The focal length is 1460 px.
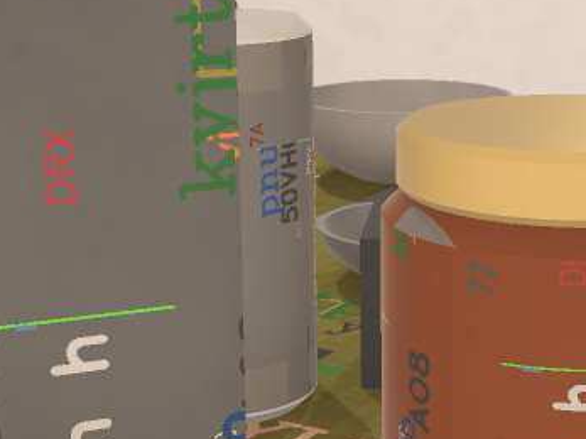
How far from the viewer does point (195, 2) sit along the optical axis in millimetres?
329

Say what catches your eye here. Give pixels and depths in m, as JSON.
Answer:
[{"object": "box", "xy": [27, 188], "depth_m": 0.325}, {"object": "jar", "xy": [573, 377], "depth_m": 0.286}]

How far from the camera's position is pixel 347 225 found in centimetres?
62.7

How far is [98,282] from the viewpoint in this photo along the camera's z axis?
13.23 inches

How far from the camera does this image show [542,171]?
0.923 feet

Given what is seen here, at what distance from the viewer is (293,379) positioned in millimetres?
453

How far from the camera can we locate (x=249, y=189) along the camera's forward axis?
430mm

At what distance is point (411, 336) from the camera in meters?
0.307

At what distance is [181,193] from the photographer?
1.109 feet
